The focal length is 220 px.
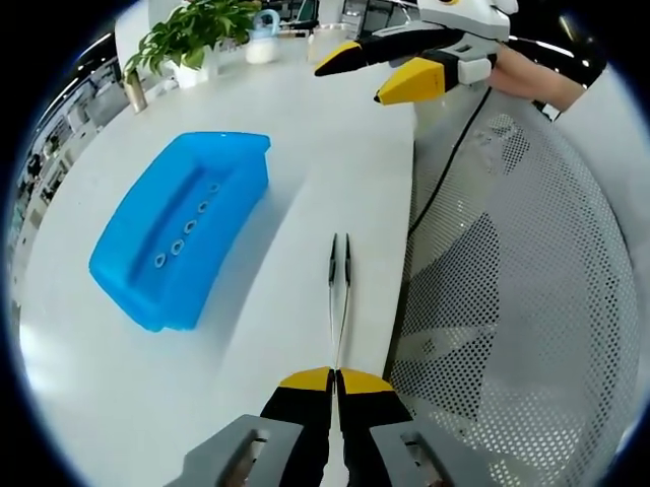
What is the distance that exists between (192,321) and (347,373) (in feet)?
0.395

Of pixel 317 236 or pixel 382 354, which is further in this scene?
pixel 317 236

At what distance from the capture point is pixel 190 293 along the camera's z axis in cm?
12.1

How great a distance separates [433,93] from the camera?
92mm

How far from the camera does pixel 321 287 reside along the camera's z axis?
163mm

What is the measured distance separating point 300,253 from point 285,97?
1.030 ft

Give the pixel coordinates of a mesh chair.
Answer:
(507,304)

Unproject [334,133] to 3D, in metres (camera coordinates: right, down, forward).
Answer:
(-0.005, -0.173, 0.245)

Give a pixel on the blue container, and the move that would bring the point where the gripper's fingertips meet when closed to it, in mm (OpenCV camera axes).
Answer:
(182, 237), offset (-150, -83, 46)

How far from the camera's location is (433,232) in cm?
20.3

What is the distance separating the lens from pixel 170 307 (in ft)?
0.328

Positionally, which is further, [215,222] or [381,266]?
[381,266]

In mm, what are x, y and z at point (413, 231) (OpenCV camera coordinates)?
(80, -34, 215)

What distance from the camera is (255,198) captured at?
17.9 cm

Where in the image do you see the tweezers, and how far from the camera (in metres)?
[332, 275], 0.165 metres

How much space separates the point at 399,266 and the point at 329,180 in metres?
0.111

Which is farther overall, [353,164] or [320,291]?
[353,164]

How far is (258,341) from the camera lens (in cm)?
14.1

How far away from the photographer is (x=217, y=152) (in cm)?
16.8

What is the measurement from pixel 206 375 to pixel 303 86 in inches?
18.97
